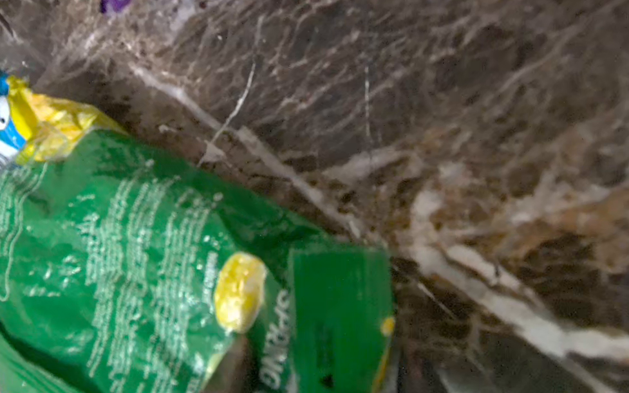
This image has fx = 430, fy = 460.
The photo places the surface at (407, 314) at a depth of 10.5 cm.
Seen from the camera, the surface at (590, 296) lies at a depth of 8.5 cm.
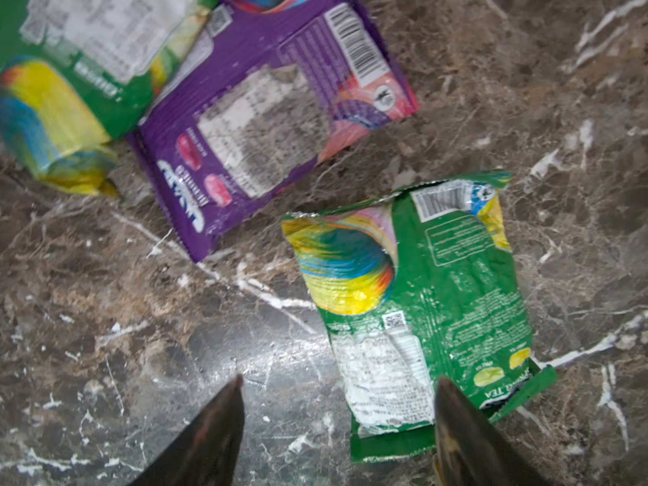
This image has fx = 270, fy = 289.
The photo places the surface at (400, 273) at a depth of 14.9 cm.
Seen from the camera, the surface at (564, 326) lies at a depth of 17.9 cm.
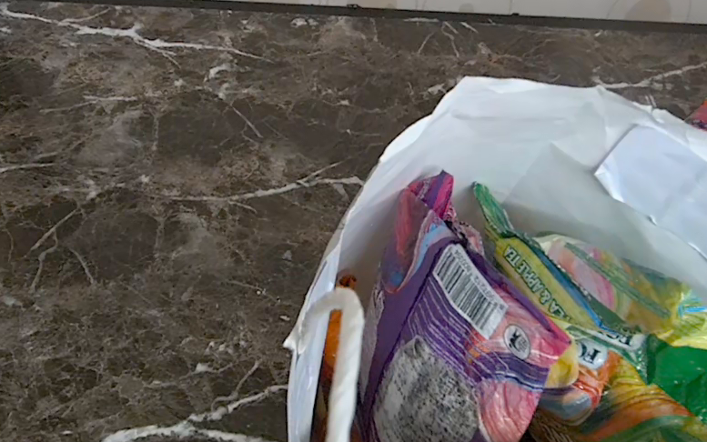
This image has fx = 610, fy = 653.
The photo places the surface at (502, 419) at a depth of 24.2 cm.
Seen from the camera, the surface at (426, 256) lies at a depth of 25.9 cm.
